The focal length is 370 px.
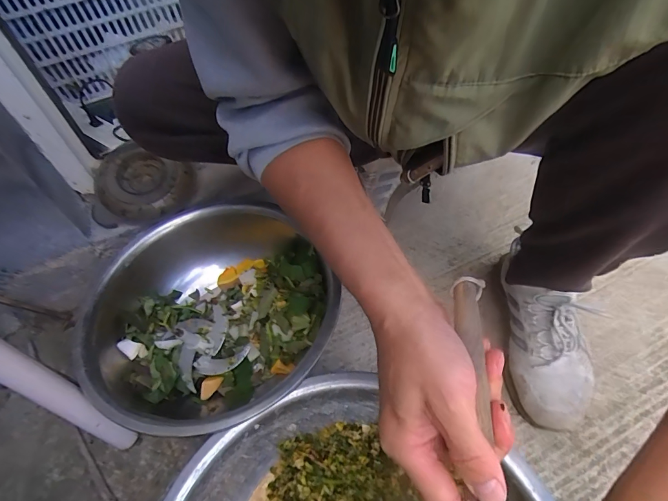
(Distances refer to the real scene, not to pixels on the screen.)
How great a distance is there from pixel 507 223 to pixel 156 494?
27.47 inches

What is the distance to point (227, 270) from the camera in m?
0.652

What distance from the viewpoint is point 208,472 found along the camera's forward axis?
0.393 meters

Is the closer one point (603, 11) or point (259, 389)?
point (603, 11)

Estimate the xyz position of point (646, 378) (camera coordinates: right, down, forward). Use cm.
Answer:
(42.7, 17.5, 51.0)

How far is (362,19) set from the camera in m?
0.203

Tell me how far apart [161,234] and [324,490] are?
439 millimetres

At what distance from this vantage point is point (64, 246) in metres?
0.617

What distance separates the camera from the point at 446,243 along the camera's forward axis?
66.8 centimetres

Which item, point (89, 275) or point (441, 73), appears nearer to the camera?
point (441, 73)

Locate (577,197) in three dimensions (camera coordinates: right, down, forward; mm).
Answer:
(186, -40, 286)

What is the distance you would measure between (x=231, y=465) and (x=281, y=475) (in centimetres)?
6.3

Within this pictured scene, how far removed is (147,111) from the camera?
0.434m

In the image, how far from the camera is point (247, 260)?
0.648 m

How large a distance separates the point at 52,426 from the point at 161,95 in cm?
48.8

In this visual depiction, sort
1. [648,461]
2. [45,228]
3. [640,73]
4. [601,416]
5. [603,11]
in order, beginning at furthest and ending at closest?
1. [45,228]
2. [601,416]
3. [648,461]
4. [640,73]
5. [603,11]

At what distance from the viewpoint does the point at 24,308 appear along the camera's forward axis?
0.598 m

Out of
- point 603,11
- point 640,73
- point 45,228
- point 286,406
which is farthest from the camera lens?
point 45,228

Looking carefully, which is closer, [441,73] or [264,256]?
[441,73]

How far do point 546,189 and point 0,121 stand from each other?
68.4 centimetres

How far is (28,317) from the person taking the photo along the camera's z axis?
0.626 m

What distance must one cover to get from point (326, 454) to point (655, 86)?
0.439 m

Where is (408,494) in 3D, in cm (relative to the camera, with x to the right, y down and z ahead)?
(7.6, 25.0, 38.2)
